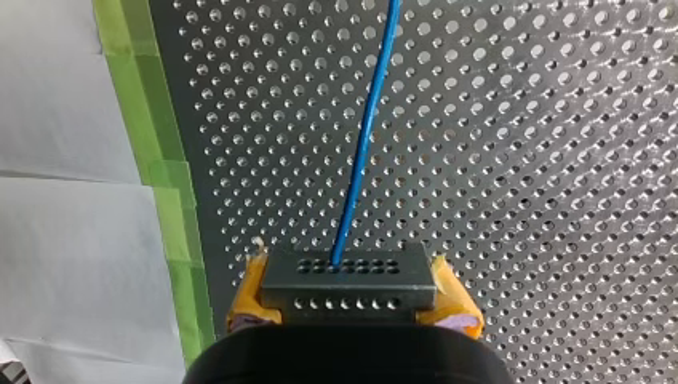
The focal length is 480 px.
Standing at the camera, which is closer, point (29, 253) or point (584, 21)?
point (584, 21)

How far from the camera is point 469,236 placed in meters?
0.418

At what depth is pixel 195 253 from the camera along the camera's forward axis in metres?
0.480

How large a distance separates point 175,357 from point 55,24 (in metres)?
0.361

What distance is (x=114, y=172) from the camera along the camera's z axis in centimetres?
45.7

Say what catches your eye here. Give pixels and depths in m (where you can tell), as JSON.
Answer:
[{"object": "blue cable", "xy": [365, 135]}, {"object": "connector", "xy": [352, 277]}, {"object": "tabletop", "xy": [562, 160], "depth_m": 0.377}]

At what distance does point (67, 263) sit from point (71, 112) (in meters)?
0.183

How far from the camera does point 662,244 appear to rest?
0.391 meters

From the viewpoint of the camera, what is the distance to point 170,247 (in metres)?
0.483

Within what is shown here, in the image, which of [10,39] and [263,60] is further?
[10,39]

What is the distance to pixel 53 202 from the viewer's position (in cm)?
49.0

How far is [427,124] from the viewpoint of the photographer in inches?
15.06

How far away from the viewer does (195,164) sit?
0.436 m

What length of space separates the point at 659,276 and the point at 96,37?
50.9cm

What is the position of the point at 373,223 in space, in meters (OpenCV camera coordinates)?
(0.029, 0.016, 0.430)

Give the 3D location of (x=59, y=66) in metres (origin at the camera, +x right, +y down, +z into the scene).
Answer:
(-0.245, -0.121, 0.421)

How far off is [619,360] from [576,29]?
30.2 cm

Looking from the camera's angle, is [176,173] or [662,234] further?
[176,173]
